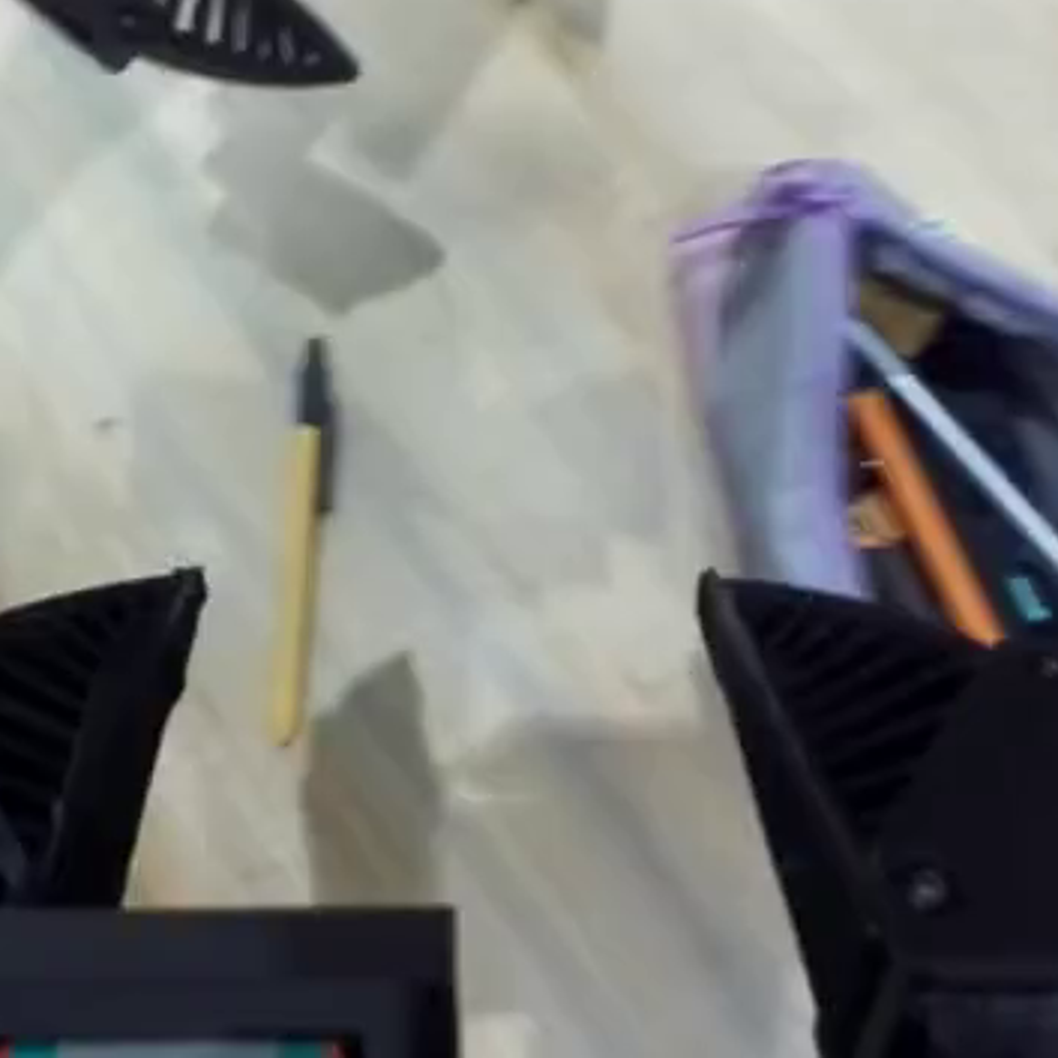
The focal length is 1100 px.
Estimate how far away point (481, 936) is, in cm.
37.7
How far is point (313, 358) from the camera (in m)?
0.41
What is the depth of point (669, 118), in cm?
40.8
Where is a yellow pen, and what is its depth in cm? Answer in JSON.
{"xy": [301, 549], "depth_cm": 39.7}
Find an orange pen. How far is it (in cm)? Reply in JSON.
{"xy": [915, 514], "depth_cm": 34.5}
